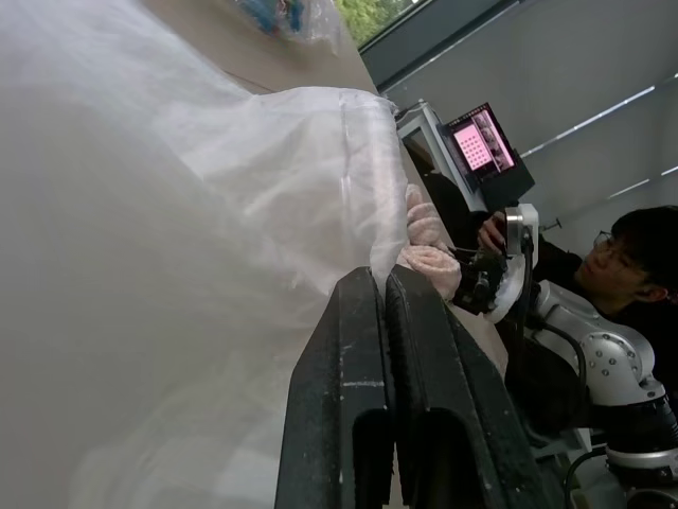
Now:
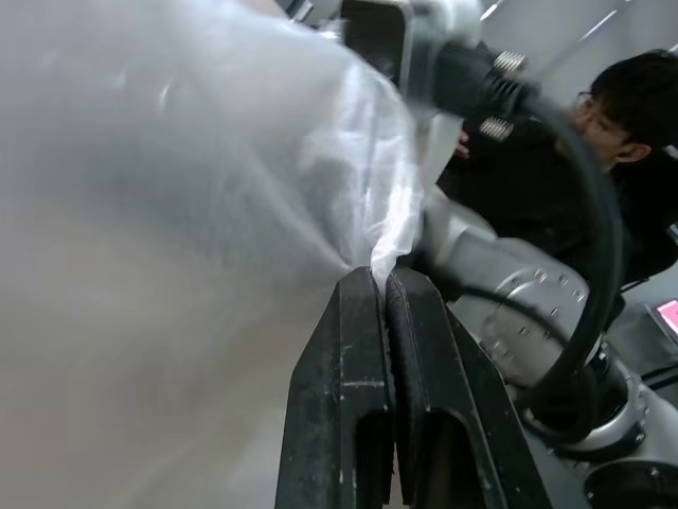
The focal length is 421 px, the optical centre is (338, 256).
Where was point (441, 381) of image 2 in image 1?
on the gripper
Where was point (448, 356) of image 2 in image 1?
on the gripper
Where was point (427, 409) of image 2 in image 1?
on the gripper
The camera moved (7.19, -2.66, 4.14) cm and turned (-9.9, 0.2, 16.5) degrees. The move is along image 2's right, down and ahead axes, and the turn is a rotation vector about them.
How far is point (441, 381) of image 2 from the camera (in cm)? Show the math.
In image 1: it moves with the camera, so can't triangulate
Estimated depth ≈ 6.2 cm
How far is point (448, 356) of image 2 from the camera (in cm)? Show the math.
In image 1: it moves with the camera, so can't triangulate
Estimated depth ≈ 6.5 cm
